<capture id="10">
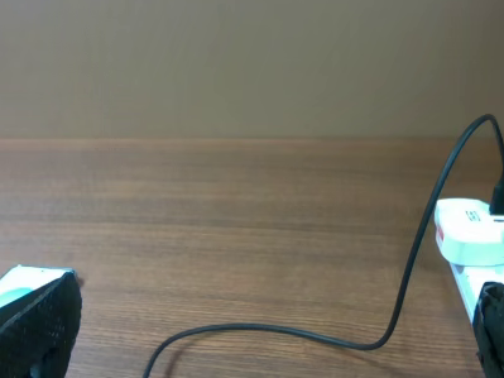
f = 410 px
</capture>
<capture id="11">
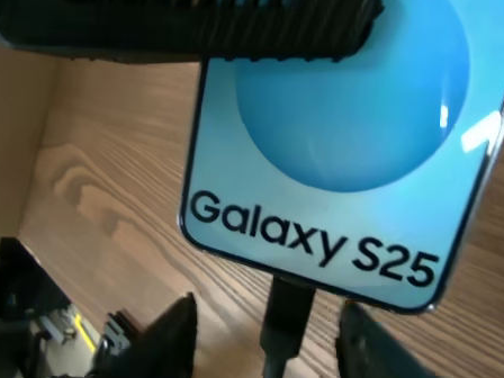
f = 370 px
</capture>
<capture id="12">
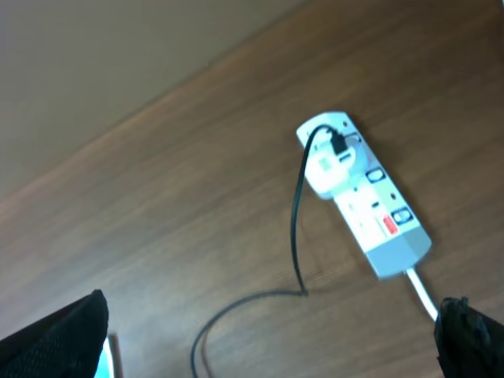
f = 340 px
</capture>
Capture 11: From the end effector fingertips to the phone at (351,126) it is 52 millimetres.
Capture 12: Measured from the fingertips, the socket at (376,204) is 299 millimetres away.
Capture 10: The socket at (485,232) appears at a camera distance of 324 millimetres.
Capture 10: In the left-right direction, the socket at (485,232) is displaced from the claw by 163 millimetres right.
